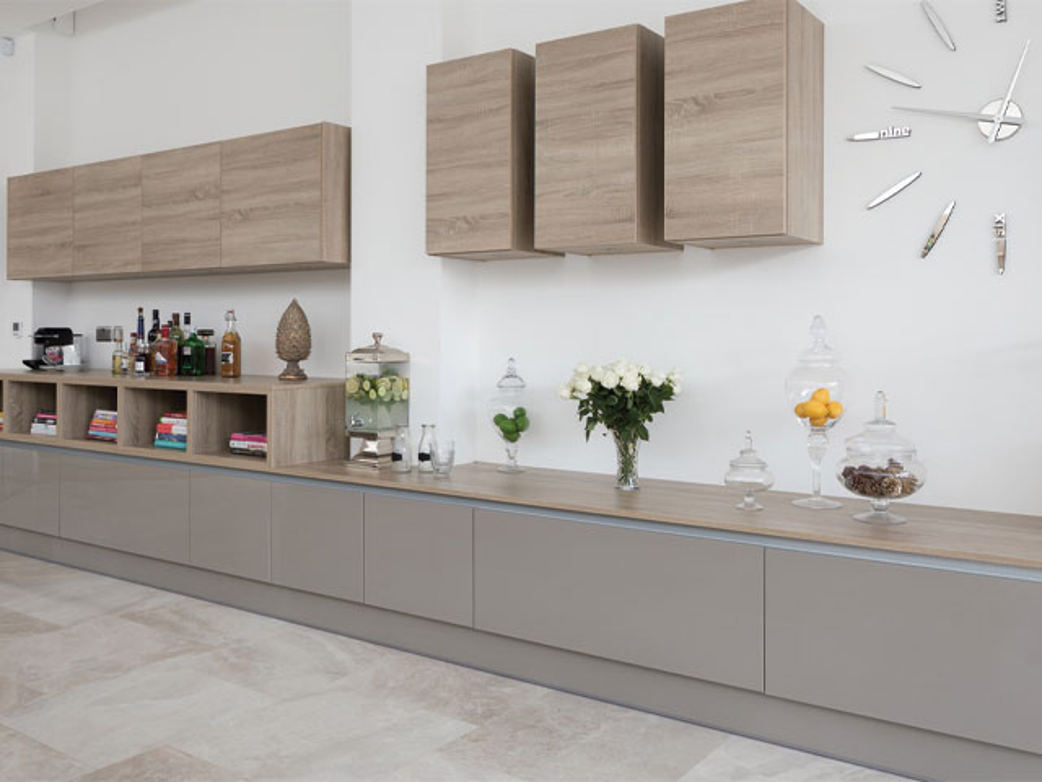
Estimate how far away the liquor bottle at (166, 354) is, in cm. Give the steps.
Edge pixels: (164, 324), (164, 377)
True size: about 25.8 cm
Size in the image = 377 - 324 = 53 px
Focal length: about 940 px
Distance = focal length * true size / size in the image = 940 * 25.8 / 53 = 457.6 cm
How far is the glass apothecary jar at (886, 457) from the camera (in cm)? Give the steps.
Edge pixels: (879, 391), (901, 523)
True size: about 38.6 cm
Size in the image = sqrt((901 - 879)^2 + (523 - 391)^2) = 134 px
Distance = focal length * true size / size in the image = 940 * 38.6 / 134 = 270.8 cm
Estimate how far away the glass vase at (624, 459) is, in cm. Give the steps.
Edge pixels: (626, 436), (626, 491)
True size: about 19.1 cm
Size in the image = 491 - 436 = 55 px
Distance = focal length * true size / size in the image = 940 * 19.1 / 55 = 326.4 cm
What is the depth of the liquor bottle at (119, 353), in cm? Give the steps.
Edge pixels: (119, 325), (119, 375)
True size: about 26.0 cm
Size in the image = 375 - 325 = 50 px
Distance = focal length * true size / size in the image = 940 * 26.0 / 50 = 488.8 cm
